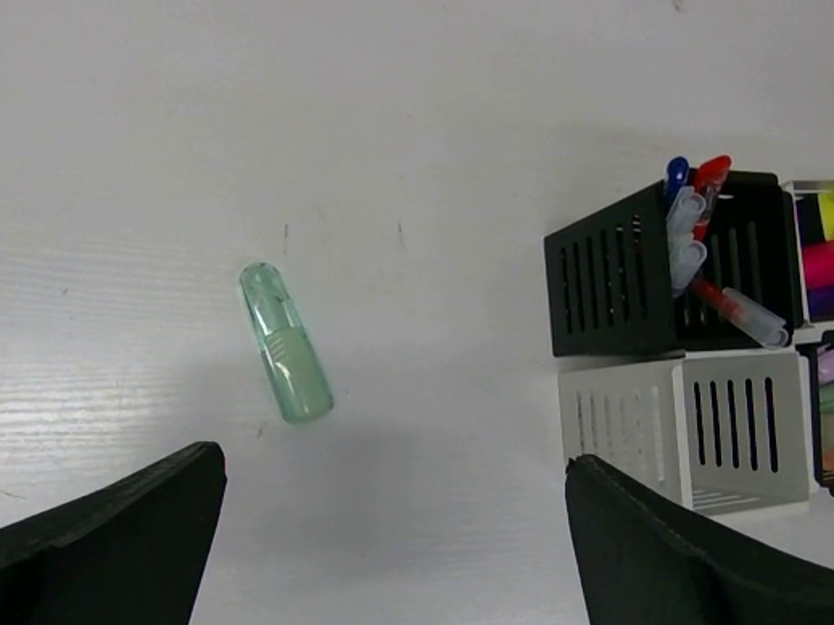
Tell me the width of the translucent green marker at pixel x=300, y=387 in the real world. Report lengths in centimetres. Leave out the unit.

2.5

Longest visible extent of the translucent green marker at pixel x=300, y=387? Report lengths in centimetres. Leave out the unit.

8.5

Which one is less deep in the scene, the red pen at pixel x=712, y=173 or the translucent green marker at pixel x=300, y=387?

red pen

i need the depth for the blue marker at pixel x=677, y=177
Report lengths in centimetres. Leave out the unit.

27.5

